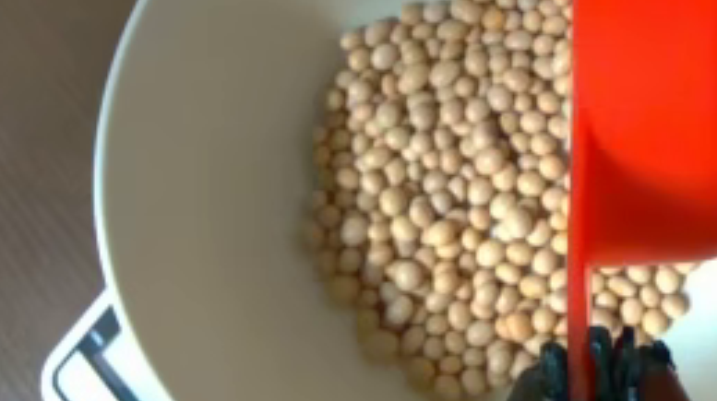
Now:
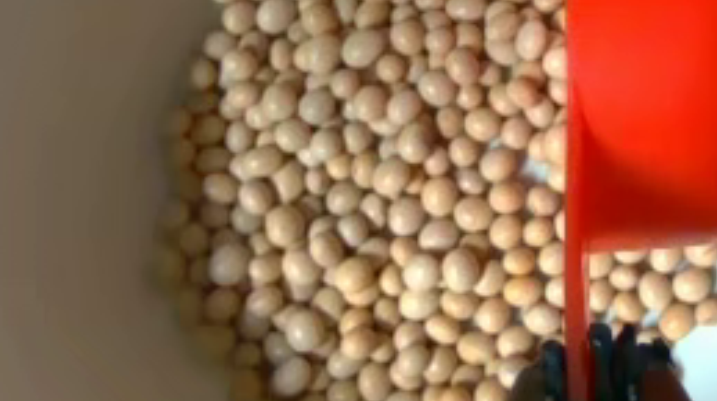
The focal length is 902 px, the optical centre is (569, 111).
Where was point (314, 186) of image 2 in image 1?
[413, 174]
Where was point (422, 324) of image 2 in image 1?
[493, 270]
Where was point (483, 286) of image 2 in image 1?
[535, 237]
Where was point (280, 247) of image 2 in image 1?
[390, 216]
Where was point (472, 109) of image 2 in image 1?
[525, 111]
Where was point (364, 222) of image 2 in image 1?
[449, 197]
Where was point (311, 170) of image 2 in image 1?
[411, 162]
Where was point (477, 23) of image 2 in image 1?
[527, 51]
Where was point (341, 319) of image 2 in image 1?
[434, 267]
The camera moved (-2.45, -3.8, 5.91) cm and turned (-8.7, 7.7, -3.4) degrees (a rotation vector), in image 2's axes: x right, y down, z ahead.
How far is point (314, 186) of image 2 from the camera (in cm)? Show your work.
In image 1: (413, 174)
Lens distortion: small
Corrected for the turn = (413, 174) rotated by (8.7, -7.7, 3.4) degrees = (284, 23)
Disparity in y = 23 - 186 = -163 px
Pixels from centre = 23 - 111 = -88 px
Depth = (focal length · move down - pixels from centre · move ahead) / disparity = (902 · (-3.8) - (-88) · 5.91) / (-163) = (-3427.6 - (-520.08)) / (-163) = -2907.52 / (-163) = 17.8 cm
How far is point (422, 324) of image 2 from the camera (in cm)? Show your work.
In image 1: (493, 270)
Lens distortion: small
Corrected for the turn = (493, 270) rotated by (8.7, -7.7, 3.4) degrees = (365, 125)
Disparity in y = 125 - 324 = -199 px
Pixels from centre = 125 - 111 = 14 px
Depth = (focal length · move down - pixels from centre · move ahead) / disparity = (902 · (-3.8) - 14 · 5.91) / (-199) = (-3427.6 - 82.74) / (-199) = -3510.34 / (-199) = 17.6 cm
